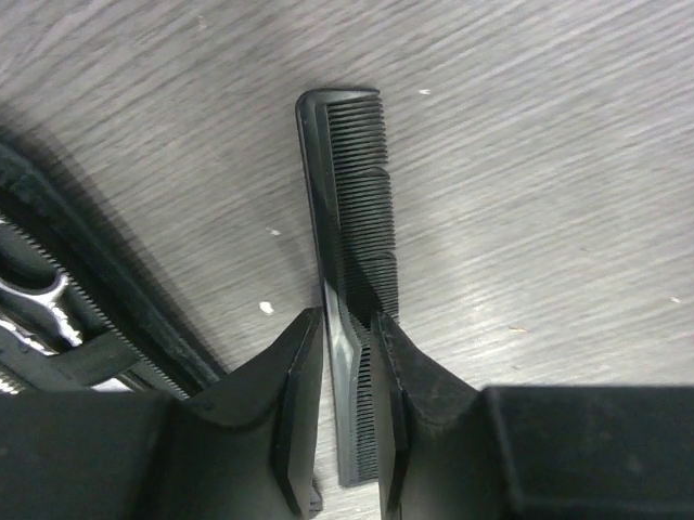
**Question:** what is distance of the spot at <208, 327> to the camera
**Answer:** around 15.9 cm

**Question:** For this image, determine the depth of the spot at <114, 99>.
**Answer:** around 11.5 cm

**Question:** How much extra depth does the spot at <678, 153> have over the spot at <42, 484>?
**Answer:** around 9.2 cm

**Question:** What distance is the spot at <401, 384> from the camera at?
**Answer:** around 8.4 cm

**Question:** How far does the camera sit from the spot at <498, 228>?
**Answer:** around 13.6 cm

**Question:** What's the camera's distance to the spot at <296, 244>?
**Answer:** around 13.9 cm

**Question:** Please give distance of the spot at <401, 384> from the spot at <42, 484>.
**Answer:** around 6.2 cm

